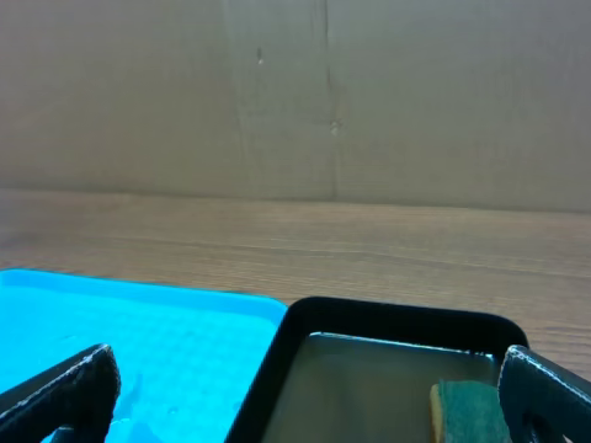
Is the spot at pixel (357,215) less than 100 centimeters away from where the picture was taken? yes
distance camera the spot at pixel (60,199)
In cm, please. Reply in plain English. From the lens, the spot at pixel (60,199) is about 77.4 centimeters away.
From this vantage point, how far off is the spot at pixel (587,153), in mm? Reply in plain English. From the viewpoint of this photo, the spot at pixel (587,153) is 510 millimeters away.
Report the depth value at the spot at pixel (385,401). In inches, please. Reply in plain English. Looking through the camera, the spot at pixel (385,401) is about 11.5 inches away.
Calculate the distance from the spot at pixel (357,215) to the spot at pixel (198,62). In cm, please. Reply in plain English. Measured in 3D, the distance from the spot at pixel (357,215) to the spot at pixel (198,62) is 33.7 centimeters.
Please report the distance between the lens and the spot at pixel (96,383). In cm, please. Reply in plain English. The spot at pixel (96,383) lies at roughly 8.8 centimeters from the camera.
